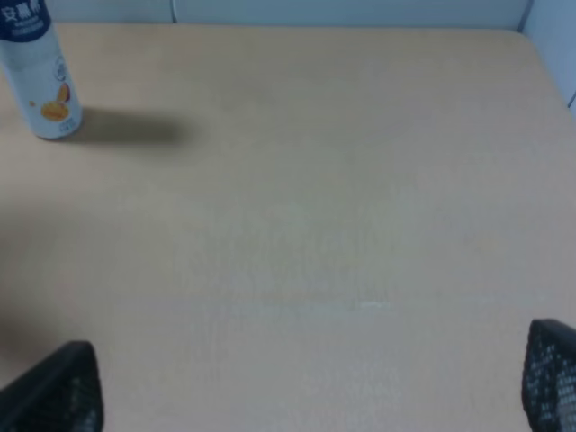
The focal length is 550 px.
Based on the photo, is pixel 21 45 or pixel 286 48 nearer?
pixel 21 45

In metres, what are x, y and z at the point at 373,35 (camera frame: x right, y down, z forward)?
(0.097, -0.211, 0.643)

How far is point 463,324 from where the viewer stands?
15.85 inches

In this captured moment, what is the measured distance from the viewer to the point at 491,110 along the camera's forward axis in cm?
56.6

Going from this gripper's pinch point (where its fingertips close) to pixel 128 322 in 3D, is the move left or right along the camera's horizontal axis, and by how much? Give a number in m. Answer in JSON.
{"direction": "left", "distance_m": 0.116}

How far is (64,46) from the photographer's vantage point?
59.4 centimetres

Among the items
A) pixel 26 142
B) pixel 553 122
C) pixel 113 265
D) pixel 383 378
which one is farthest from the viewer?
pixel 553 122

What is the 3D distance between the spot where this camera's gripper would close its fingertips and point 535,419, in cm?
5.6

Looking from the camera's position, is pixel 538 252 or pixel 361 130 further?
pixel 361 130

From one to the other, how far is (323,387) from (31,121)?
34.0 centimetres

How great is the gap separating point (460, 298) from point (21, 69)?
0.388 m

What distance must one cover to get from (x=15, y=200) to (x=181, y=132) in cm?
15.3

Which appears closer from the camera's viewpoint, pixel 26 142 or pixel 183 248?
pixel 183 248

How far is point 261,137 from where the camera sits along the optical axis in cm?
52.0

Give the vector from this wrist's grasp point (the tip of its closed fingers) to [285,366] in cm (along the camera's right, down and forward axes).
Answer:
(-0.5, 7.2, 25.3)

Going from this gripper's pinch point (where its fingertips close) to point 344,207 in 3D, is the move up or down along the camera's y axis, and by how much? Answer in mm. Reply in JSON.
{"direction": "up", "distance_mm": 38}

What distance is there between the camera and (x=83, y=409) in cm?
11.6

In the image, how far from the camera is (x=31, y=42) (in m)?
0.428

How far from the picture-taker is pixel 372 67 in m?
0.602

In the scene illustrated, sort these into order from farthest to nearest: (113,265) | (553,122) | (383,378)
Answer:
(553,122) → (113,265) → (383,378)

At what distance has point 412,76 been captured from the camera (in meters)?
0.596

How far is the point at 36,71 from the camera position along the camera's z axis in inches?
17.58

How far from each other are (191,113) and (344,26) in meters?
0.232

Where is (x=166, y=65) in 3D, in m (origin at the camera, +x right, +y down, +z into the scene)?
(-0.131, -0.160, 0.584)

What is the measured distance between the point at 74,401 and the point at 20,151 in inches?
17.15

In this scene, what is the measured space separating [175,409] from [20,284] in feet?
0.500

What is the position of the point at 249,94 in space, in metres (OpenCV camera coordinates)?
(-0.041, -0.124, 0.560)
